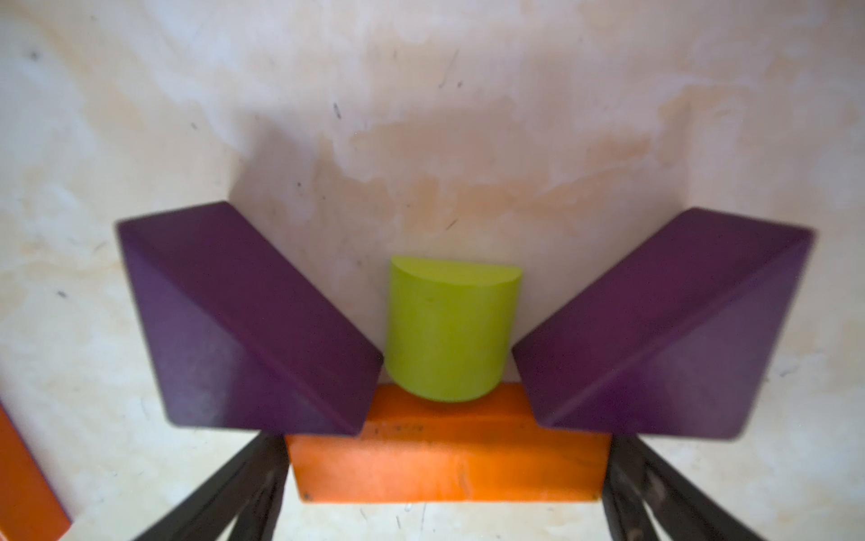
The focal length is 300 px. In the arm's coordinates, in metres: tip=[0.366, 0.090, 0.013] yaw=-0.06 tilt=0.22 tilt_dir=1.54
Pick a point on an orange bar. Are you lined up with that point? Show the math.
Orange bar: at (430, 451)
Where the gripper would land: (434, 441)
Offset right in the image ≈ -0.001 m
Offset up in the image ≈ 0.007 m (as if seen from straight overhead; perspective puts the point's pixel below the landing spot)
Image right, in the arm's axes = (cos(yaw), sin(yaw)) = (cos(-0.06), sin(-0.06)) = (0.998, -0.060)
Image up, in the arm's axes = (-sin(yaw), cos(yaw)) = (0.060, 0.998)
Move = offset right * image right + offset up * image up = -0.001 * (0.998, -0.060) + 0.007 * (0.060, 0.998) = (-0.001, 0.007) m
New position = tip + move = (0.366, 0.090) + (-0.001, 0.007) = (0.365, 0.097) m
Distance to move = sqrt((-0.001)^2 + 0.007^2) = 0.007 m
Lined up (within 0.02 m)? 0.007 < 0.02, so yes
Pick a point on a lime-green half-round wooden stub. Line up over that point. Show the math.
Lime-green half-round wooden stub: at (452, 299)
Where the gripper would land: (434, 441)
Offset right in the image ≈ 0.004 m
Offset up in the image ≈ 0.049 m
Image right, in the arm's axes = (cos(yaw), sin(yaw)) = (cos(-0.06), sin(-0.06)) = (0.998, -0.060)
Image up, in the arm's axes = (-sin(yaw), cos(yaw)) = (0.060, 0.998)
Move = offset right * image right + offset up * image up = 0.004 * (0.998, -0.060) + 0.049 * (0.060, 0.998) = (0.007, 0.049) m
New position = tip + move = (0.366, 0.090) + (0.007, 0.049) = (0.373, 0.139) m
Distance to move = sqrt(0.007^2 + 0.049^2) = 0.049 m
Lined up already (within 0.02 m)? 0.049 >= 0.02, so no
